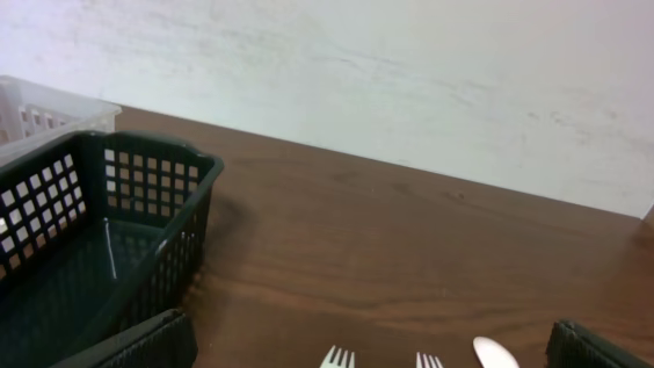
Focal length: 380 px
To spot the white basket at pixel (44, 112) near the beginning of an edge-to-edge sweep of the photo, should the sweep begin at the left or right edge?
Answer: Left
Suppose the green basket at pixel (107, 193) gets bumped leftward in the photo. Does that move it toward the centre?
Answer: No
